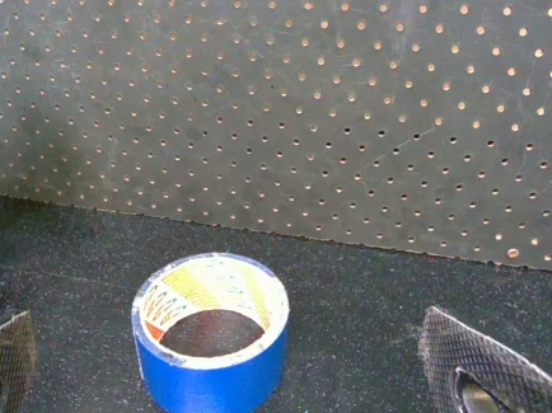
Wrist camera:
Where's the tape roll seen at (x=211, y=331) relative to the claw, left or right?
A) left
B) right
A)
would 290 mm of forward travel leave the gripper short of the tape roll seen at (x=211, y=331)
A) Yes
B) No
B)
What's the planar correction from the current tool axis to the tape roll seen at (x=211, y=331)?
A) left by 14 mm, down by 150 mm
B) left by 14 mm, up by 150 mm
A)
